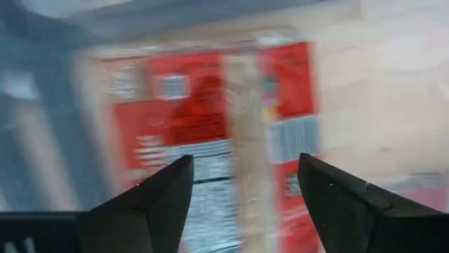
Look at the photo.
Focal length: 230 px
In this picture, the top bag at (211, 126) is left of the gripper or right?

Left.

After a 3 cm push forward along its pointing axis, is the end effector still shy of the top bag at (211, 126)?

Yes.

